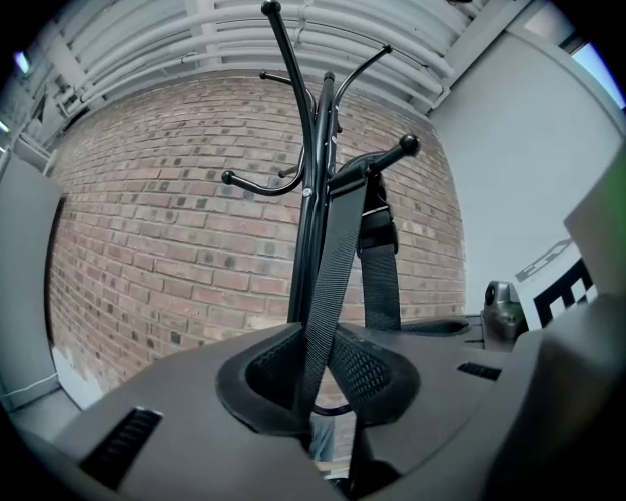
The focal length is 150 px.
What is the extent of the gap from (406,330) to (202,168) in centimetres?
71.8

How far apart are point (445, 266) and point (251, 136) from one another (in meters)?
1.055

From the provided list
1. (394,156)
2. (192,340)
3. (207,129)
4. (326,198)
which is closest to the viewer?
(394,156)

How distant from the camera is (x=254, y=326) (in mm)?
416

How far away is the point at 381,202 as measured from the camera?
145 millimetres

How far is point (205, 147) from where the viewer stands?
46.6cm

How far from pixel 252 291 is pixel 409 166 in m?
0.912

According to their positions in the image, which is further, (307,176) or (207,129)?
(207,129)

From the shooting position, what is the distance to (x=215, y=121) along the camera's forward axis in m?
0.491

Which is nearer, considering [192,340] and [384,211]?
[384,211]

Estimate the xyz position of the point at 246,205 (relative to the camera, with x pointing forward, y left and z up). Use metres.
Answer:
(0.467, 0.219, 0.148)

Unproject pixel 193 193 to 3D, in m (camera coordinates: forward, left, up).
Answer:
(0.435, 0.422, 0.201)

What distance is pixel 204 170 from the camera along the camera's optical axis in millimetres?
454

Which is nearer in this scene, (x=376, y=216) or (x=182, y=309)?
(x=376, y=216)

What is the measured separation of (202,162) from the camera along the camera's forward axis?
1.495ft

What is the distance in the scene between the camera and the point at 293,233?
483mm

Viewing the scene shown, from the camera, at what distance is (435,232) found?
2.020ft

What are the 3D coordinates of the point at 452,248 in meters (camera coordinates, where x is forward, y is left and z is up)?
(0.630, -0.732, 0.007)

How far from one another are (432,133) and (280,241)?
4.546ft

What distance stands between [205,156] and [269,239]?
0.438 metres

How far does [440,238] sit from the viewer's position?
2.028ft

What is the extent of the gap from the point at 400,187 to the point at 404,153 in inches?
24.49

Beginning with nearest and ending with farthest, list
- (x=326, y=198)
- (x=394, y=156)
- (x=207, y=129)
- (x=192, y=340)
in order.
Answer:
(x=394, y=156)
(x=326, y=198)
(x=192, y=340)
(x=207, y=129)
